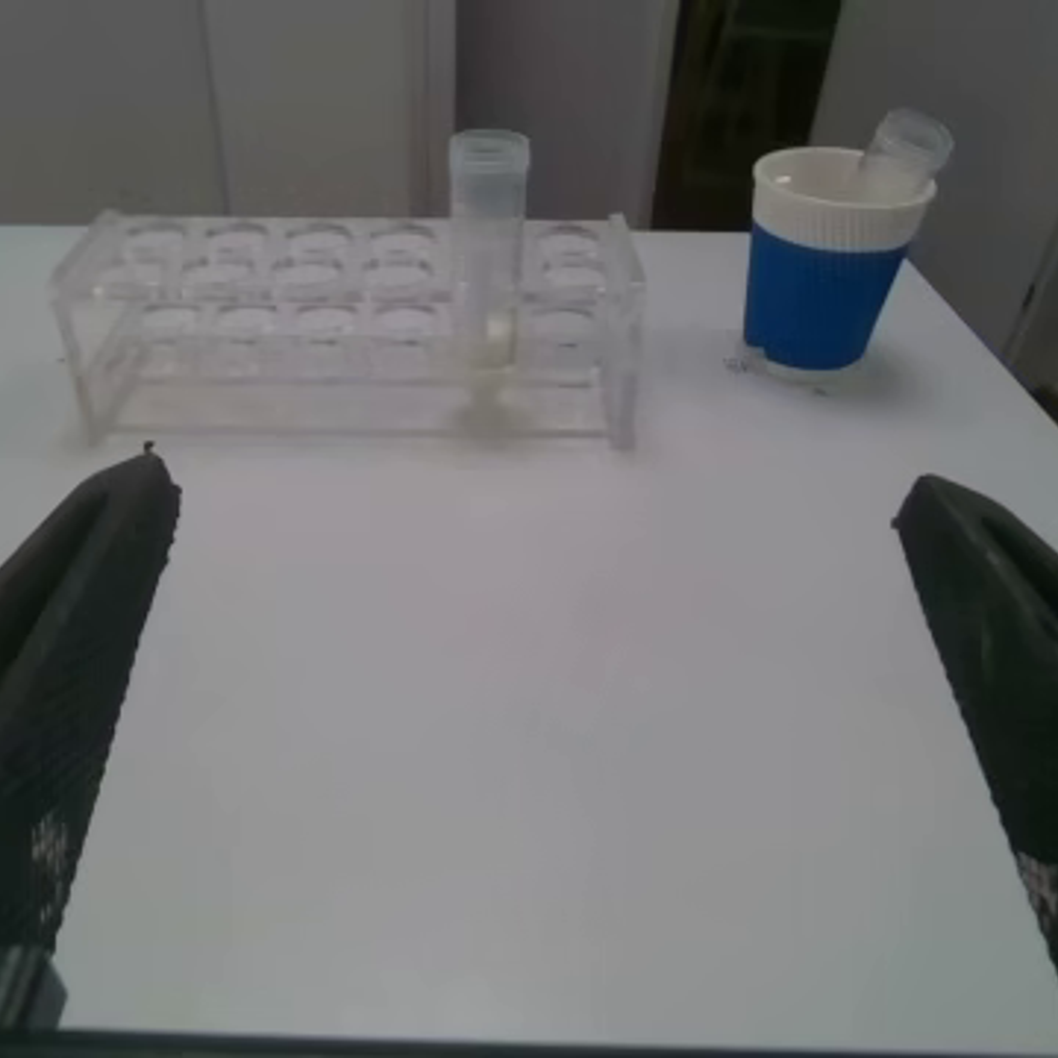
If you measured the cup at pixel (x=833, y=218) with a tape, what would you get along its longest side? approx. 10.4 cm
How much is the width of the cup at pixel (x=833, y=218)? approx. 6.3 cm
